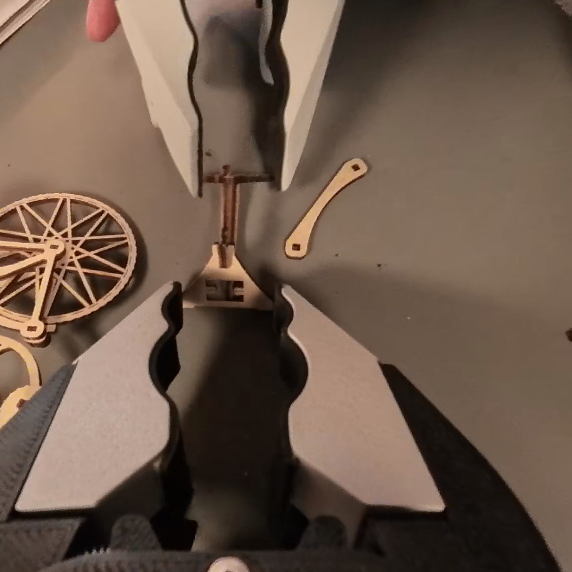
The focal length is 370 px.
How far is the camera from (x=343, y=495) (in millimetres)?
63

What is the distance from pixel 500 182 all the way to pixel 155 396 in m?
0.173

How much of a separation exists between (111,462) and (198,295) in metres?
0.091

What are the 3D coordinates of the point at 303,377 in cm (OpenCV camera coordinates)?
(0.4, 2.4, 9.6)

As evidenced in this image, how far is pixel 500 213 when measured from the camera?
6.98 inches

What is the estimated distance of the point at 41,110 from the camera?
189 mm

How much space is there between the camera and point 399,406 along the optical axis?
0.277ft

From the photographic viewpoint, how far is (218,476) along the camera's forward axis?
0.126m

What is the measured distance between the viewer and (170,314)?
0.373 feet

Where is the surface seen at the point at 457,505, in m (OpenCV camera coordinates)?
(0.028, 0.038, 0.065)

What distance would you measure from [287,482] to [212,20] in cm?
23.8

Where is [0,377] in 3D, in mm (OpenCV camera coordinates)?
(-117, 37, 134)

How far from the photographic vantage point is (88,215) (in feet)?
0.523

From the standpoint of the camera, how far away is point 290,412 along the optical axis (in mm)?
79

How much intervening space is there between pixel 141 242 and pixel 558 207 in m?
0.177

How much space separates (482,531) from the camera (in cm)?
6.1
